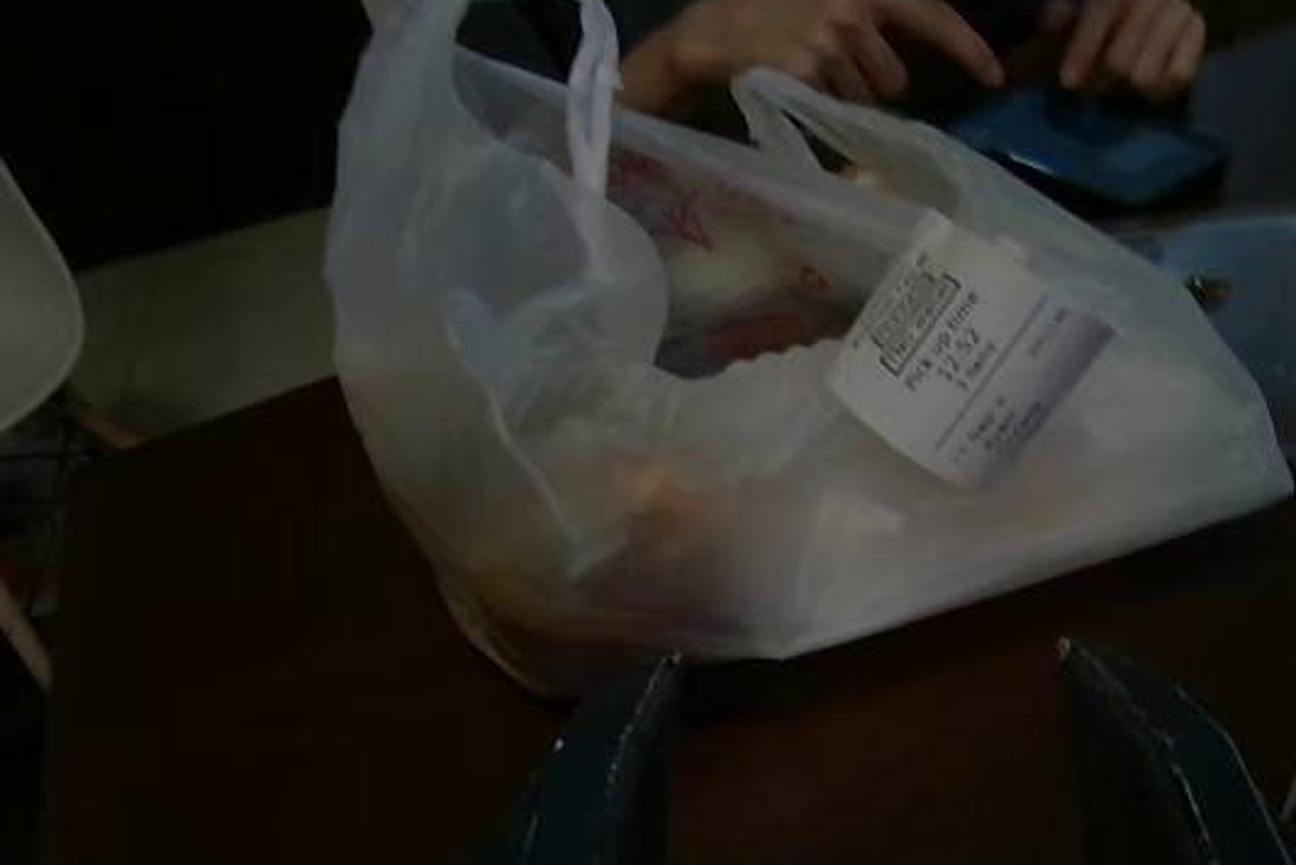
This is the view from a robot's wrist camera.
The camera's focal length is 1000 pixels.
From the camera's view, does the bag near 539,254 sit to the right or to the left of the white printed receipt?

Left

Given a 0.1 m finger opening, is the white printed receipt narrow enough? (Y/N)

Y

